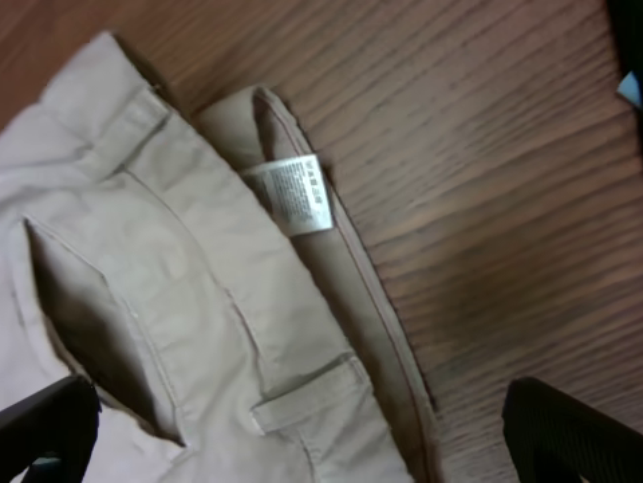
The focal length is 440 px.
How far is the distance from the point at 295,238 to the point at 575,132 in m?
0.14

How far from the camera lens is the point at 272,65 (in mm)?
223

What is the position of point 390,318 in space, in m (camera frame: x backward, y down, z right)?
(-0.217, 0.038, 0.034)

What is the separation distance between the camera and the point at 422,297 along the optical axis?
21.3 centimetres

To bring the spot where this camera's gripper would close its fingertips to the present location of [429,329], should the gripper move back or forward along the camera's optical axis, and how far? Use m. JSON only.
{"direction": "forward", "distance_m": 0.118}

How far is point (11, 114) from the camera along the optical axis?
0.881 feet

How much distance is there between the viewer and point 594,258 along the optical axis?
193 millimetres

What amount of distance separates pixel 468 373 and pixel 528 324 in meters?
0.04

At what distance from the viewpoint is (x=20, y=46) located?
26.3 centimetres

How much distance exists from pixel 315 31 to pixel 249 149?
67 mm

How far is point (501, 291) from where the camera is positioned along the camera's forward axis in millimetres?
204

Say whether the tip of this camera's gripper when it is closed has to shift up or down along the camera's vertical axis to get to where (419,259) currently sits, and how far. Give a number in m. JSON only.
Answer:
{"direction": "up", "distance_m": 0.026}

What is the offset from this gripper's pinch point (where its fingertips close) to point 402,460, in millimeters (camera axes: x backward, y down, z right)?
(-115, 71, 44)

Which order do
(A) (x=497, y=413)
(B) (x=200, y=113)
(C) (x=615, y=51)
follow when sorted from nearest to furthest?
(C) (x=615, y=51)
(A) (x=497, y=413)
(B) (x=200, y=113)

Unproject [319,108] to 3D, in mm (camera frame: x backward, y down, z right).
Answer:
(-218, -67, -1)

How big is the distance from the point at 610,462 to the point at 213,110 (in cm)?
21.8

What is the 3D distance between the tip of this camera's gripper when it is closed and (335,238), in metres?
0.13

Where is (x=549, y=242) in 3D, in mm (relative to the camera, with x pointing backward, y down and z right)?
(-197, 0, 101)

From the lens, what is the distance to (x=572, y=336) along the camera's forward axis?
19.8cm

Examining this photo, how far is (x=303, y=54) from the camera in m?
0.22

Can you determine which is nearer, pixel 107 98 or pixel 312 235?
pixel 107 98

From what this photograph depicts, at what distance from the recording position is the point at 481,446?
0.21 metres

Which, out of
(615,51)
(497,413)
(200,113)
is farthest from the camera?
(200,113)

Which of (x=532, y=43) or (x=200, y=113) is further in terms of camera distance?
(x=200, y=113)

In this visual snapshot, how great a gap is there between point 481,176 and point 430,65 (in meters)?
0.06

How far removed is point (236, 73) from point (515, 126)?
140 mm
